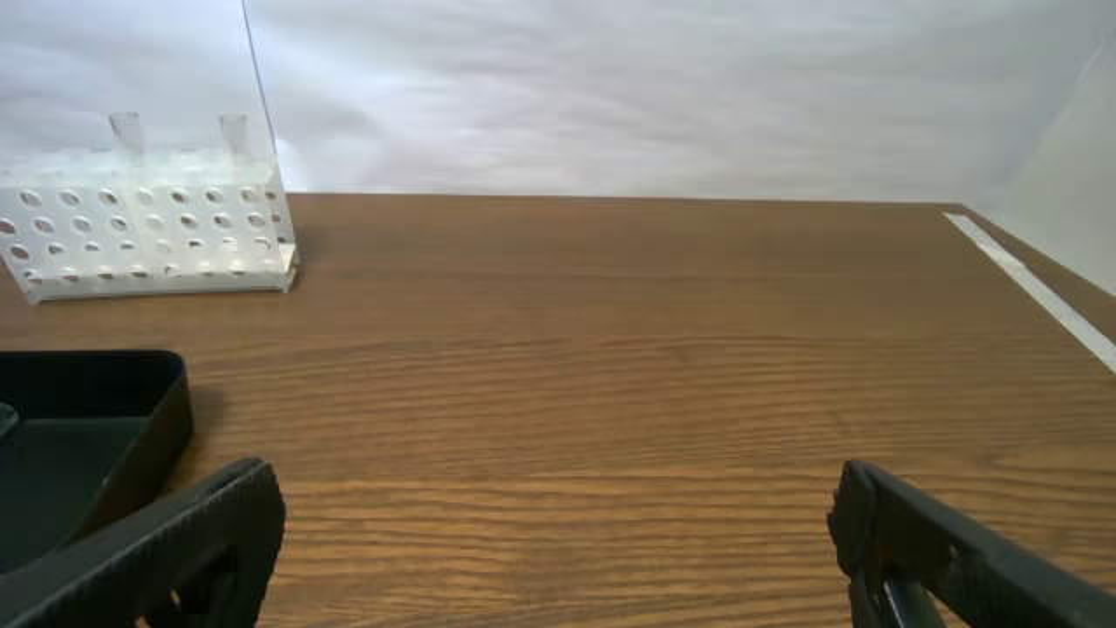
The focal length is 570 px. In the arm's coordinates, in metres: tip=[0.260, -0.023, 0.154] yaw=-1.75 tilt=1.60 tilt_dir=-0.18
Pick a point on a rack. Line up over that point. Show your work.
Rack: at (150, 227)
Spot straight below the gripper: below the picture
Gap right in the picture ≈ -0.300 m
Gap up in the picture ≈ 0.282 m
Picture right, in the arm's axes = (cos(yaw), sin(yaw)) = (cos(-1.75), sin(-1.75)) = (-0.178, -0.984)
Picture up, in the arm's axes = (-sin(yaw), cos(yaw)) = (0.984, -0.178)
Move = gap right × picture right + gap up × picture up = -0.300 × (-0.178, -0.984) + 0.282 × (0.984, -0.178) = (0.331, 0.245) m
Goal = tip + move = (0.260, -0.023) + (0.331, 0.245) = (0.591, 0.222) m
Length of the move = √(0.331² + 0.245²) = 0.412 m
Lined up before the move (within 0.02 m)? 0.412 ≥ 0.02, so no
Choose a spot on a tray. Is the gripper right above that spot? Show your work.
Tray: at (105, 410)
Spot straight below the gripper: below the picture
Gap right in the picture ≈ -0.255 m
Gap up in the picture ≈ 0.153 m
Picture right, in the arm's axes = (cos(yaw), sin(yaw)) = (cos(-1.75), sin(-1.75)) = (-0.178, -0.984)
Picture up, in the arm's axes = (-sin(yaw), cos(yaw)) = (0.984, -0.178)
Move = gap right × picture right + gap up × picture up = -0.255 × (-0.178, -0.984) + 0.153 × (0.984, -0.178) = (0.196, 0.224) m
Goal = tip + move = (0.260, -0.023) + (0.196, 0.224) = (0.456, 0.201) m
Length of the move = √(0.196² + 0.224²) = 0.298 m
Lined up (within 0.02 m)? 0.298 ≥ 0.02, so no
